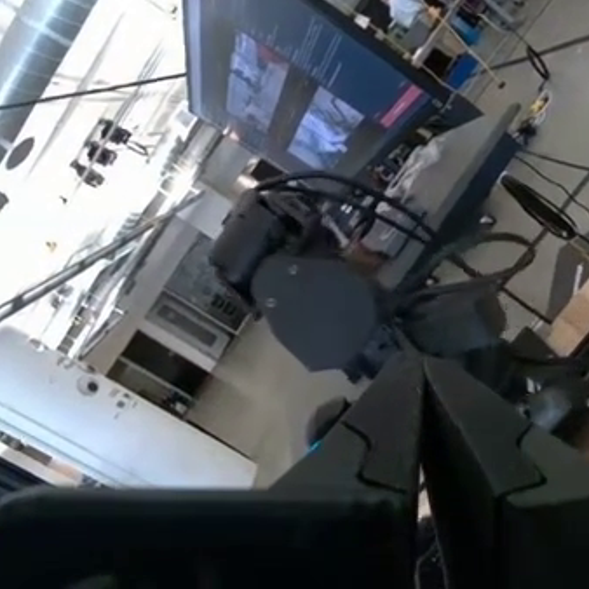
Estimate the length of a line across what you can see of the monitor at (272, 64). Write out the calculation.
Actual size ≈ 41.3 cm
Edge pixels: (183, 3), (391, 147)
Size in pixels = √((391 − 183)² + (147 − 3)²) = 253 px
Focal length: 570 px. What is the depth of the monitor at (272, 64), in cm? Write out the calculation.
Depth = focal length × actual size ÷ size in pixels = 570 × 41.3 ÷ 253 = 93.0 cm
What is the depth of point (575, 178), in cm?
287.9
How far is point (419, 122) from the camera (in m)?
0.874
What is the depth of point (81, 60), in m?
3.685
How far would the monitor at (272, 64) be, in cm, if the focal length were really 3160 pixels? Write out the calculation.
Depth = focal length × actual size ÷ size in pixels = 3160 × 41.3 ÷ 253 = 515.8 cm
